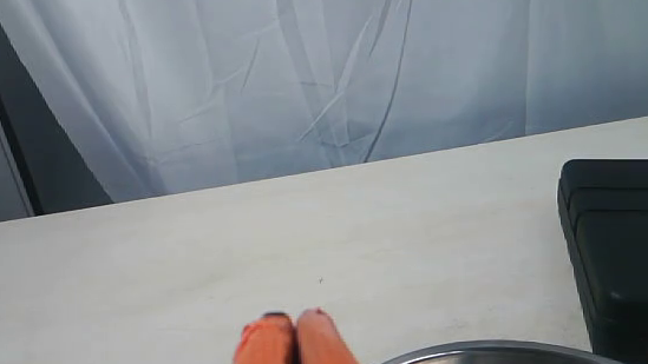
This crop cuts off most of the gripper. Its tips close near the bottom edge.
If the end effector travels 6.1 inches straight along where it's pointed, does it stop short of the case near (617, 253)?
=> yes
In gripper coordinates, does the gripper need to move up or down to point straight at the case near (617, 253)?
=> down
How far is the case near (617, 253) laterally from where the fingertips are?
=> 8.6 inches right
